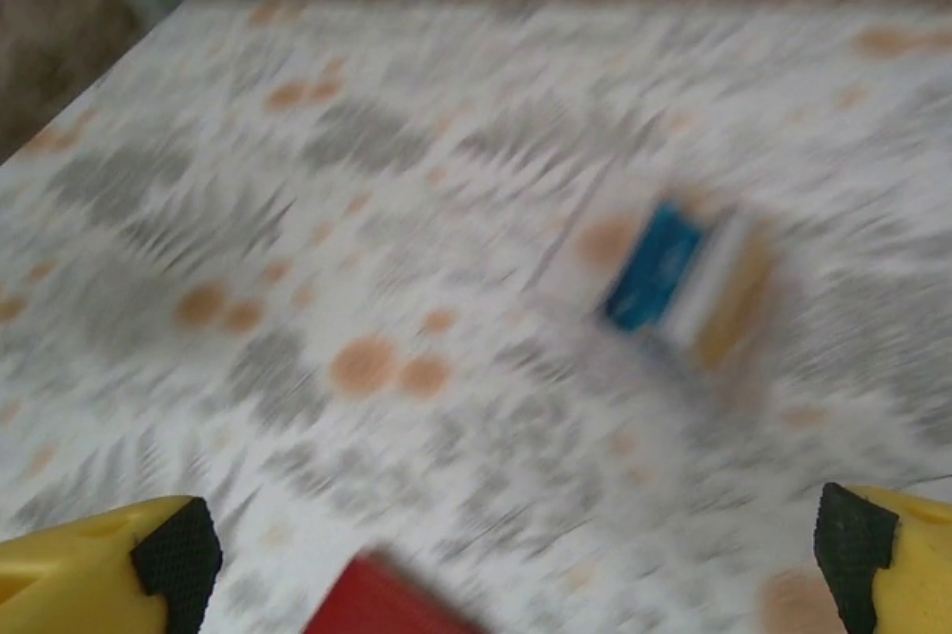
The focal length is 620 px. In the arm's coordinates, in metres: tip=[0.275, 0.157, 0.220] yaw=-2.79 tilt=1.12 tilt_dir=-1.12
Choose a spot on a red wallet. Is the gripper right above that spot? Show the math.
Red wallet: at (391, 631)
Where the gripper would land: below the picture
Error right in the picture ≈ -0.099 m
Error up in the picture ≈ 0.020 m
Picture right, in the arm's axes = (cos(yaw), sin(yaw)) = (cos(-2.79), sin(-2.79)) = (-0.939, -0.344)
Picture up, in the arm's axes = (-sin(yaw), cos(yaw)) = (0.344, -0.939)
Move = error right · picture right + error up · picture up = -0.099 · (-0.939, -0.344) + 0.020 · (0.344, -0.939) = (0.100, 0.015) m
Goal = tip + move = (0.275, 0.157) + (0.100, 0.015) = (0.375, 0.172) m
Distance to move = √(0.100² + 0.015²) = 0.101 m
Lined up (within 0.02 m)? 0.101 ≥ 0.02, so no
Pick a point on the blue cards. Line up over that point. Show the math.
Blue cards: at (647, 268)
Where the gripper would land: below the picture
Error right in the picture ≈ 0.037 m
Error up in the picture ≈ 0.165 m
Picture right, in the arm's axes = (cos(yaw), sin(yaw)) = (cos(-2.79), sin(-2.79)) = (-0.939, -0.344)
Picture up, in the arm's axes = (-sin(yaw), cos(yaw)) = (0.344, -0.939)
Move = error right · picture right + error up · picture up = 0.037 · (-0.939, -0.344) + 0.165 · (0.344, -0.939) = (0.022, -0.168) m
Goal = tip + move = (0.275, 0.157) + (0.022, -0.168) = (0.297, -0.011) m
Distance to move = √(0.022² + (-0.168)²) = 0.169 m
Lined up before the move (within 0.02 m)? 0.169 ≥ 0.02, so no
